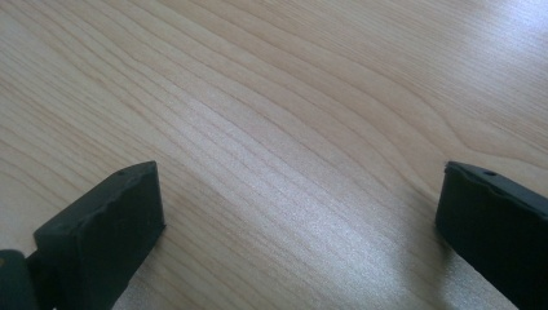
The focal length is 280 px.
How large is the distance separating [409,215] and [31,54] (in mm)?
178

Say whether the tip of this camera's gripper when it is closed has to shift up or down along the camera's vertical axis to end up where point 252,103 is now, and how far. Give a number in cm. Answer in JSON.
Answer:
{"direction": "up", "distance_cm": 2.8}

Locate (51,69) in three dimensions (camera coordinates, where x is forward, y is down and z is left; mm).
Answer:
(128, -39, 102)

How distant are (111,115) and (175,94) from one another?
0.089ft

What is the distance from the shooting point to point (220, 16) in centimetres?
14.3

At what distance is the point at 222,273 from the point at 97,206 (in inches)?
1.81

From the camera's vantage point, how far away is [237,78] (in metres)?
0.12

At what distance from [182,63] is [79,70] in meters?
0.05

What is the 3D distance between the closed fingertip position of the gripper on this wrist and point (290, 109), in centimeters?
2.6

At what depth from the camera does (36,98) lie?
121 mm

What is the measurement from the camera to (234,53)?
13.1cm

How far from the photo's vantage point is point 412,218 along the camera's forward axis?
0.10 meters

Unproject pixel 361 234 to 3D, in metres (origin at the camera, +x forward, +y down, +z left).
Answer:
(0.095, 0.027, -0.030)

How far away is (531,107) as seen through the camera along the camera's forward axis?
0.12 m

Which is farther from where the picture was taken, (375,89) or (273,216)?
(375,89)

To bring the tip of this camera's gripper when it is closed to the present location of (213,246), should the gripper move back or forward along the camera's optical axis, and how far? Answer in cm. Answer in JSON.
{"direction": "back", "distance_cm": 1.8}

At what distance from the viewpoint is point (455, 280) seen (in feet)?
0.29

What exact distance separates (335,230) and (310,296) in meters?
0.02

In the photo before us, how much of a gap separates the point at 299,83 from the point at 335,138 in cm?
3.1

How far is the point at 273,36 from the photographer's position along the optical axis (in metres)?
0.14

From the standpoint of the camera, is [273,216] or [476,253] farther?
[273,216]

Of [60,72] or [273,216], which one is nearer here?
[273,216]

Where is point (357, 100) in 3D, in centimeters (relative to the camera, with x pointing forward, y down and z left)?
(11.9, -2.3, -3.6)

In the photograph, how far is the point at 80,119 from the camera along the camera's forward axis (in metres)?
0.12

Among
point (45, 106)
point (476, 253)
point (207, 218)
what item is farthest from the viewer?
point (45, 106)

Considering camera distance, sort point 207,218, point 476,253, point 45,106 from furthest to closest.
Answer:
point 45,106
point 207,218
point 476,253

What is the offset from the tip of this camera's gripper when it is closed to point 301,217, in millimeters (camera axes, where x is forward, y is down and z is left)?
(-14, 15, -1)
